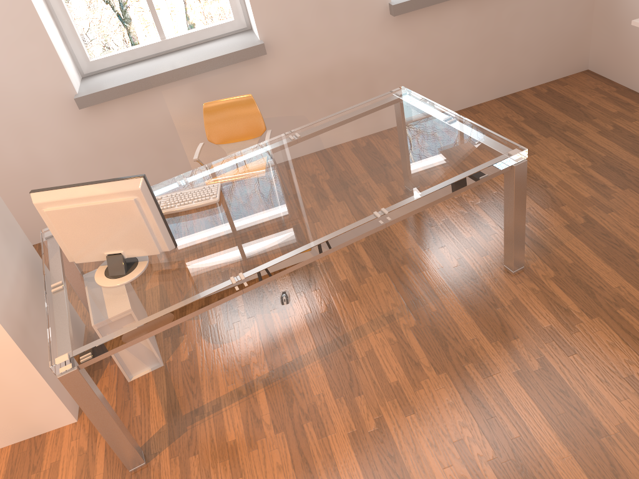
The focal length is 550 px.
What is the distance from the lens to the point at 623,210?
3.24m

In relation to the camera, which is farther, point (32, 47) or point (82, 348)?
point (32, 47)

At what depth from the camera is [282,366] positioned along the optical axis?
282 centimetres

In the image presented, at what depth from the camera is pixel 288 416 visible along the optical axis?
2581 mm

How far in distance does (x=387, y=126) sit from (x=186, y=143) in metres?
1.78

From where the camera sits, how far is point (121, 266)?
2.42m

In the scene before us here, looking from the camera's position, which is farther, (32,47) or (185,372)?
(32,47)

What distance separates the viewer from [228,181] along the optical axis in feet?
9.54

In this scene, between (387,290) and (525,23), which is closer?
(387,290)

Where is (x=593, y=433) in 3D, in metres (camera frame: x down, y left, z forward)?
(0.78, -1.10, 2.23)

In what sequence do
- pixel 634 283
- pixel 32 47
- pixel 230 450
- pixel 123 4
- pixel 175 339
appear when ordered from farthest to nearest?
pixel 123 4 → pixel 32 47 → pixel 175 339 → pixel 634 283 → pixel 230 450

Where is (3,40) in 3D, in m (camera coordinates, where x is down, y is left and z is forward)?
(-1.25, 1.99, 3.48)

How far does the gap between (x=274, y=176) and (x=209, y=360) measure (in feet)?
3.42

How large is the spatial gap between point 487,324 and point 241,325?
52.4 inches

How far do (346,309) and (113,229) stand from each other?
4.33ft

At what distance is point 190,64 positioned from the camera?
3.78 meters

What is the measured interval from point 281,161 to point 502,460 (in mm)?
1775

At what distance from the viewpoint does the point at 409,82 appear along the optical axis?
14.3 ft

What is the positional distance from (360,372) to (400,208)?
847mm

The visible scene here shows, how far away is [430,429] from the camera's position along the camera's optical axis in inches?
93.8

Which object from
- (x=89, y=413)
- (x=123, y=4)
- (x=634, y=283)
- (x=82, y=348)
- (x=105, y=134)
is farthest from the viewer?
(x=123, y=4)

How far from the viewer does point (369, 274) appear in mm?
3242

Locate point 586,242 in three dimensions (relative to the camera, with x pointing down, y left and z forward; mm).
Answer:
(16, -1491, 3093)
